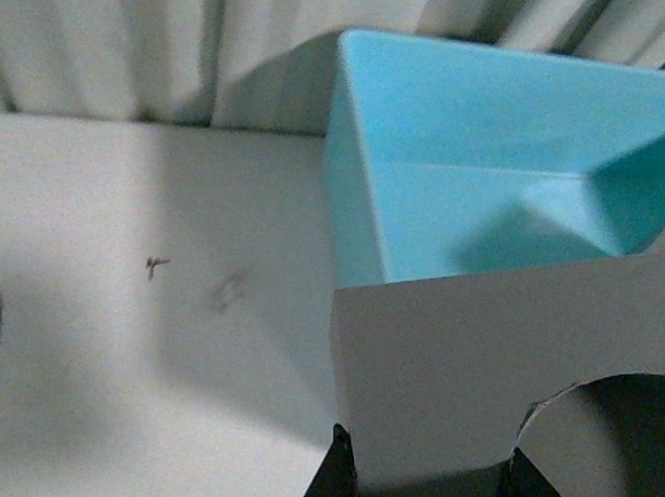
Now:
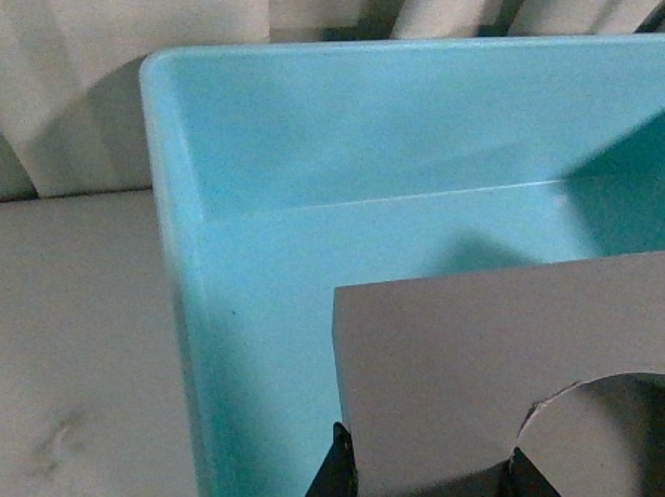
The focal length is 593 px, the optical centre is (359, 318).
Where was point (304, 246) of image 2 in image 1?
[402, 190]
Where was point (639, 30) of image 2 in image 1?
[660, 69]
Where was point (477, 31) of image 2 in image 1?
[552, 48]
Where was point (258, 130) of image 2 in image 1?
[393, 97]
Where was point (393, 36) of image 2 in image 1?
[495, 46]
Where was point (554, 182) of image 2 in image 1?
[585, 176]
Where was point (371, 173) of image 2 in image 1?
[456, 145]
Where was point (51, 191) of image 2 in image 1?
[226, 123]
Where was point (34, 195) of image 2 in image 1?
[209, 124]
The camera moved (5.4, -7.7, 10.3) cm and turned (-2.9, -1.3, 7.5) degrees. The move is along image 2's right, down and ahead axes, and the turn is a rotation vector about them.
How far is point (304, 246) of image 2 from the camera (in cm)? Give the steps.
In image 1: (402, 190)
Lens distortion: small
Without the rotation = (402, 190) rotated by (2.9, 1.3, -7.5) degrees = (397, 153)
Disparity in x = 397 - 304 = 93 px
Pixels from centre = 397 - 359 = 38 px
Depth = (focal length × move right - pixels from centre × move ahead) / disparity = (593 × 5.4 - 38 × 10.3) / 93 = (3202.2 - 391.4) / 93 = 2810.8 / 93 = 30.2 cm
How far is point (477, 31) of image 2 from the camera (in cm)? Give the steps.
In image 1: (552, 48)
Lens distortion: small
Without the rotation = (552, 48) rotated by (2.9, 1.3, -7.5) degrees = (532, -16)
Disparity in x = 532 - 477 = 55 px
Pixels from centre = 532 - 359 = 173 px
Depth = (focal length × move right - pixels from centre × move ahead) / disparity = (593 × 5.4 - 173 × 10.3) / 55 = (3202.2 - 1781.9) / 55 = 1420.3 / 55 = 25.8 cm
